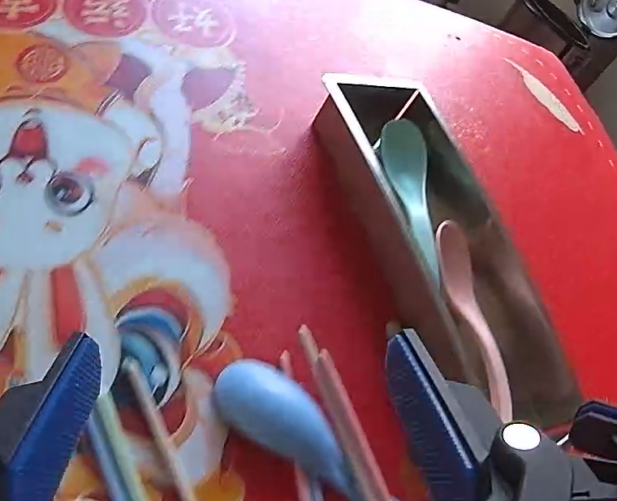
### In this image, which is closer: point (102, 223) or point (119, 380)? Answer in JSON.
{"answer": "point (119, 380)"}

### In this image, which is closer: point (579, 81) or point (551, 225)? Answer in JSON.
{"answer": "point (551, 225)"}

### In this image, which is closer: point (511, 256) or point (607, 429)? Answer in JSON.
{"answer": "point (607, 429)"}

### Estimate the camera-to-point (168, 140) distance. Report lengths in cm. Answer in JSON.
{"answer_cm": 30.0}

